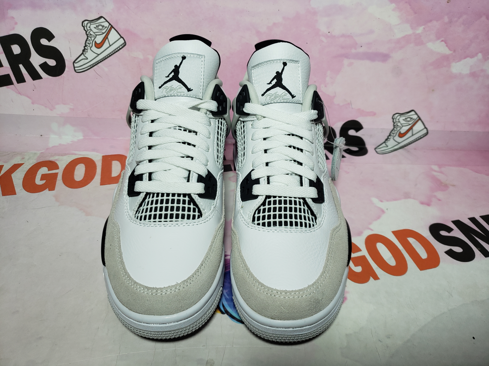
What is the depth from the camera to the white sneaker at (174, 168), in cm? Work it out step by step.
Opposite edges: (174, 36), (161, 338)
Physical size across the line of sight ≈ 27.0 cm
Size in the image = √((174 − 161)² + (338 − 36)²) = 302 px
Focal length ≈ 370 px
Depth = focal length × physical size / size in the image = 370 × 27.0 / 302 = 33.1 cm
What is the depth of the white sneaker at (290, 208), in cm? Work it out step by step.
Opposite edges: (288, 41), (288, 341)
Physical size across the line of sight ≈ 27.5 cm
Size in the image = 341 − 41 = 300 px
Depth = focal length × physical size / size in the image = 370 × 27.5 / 300 = 33.9 cm
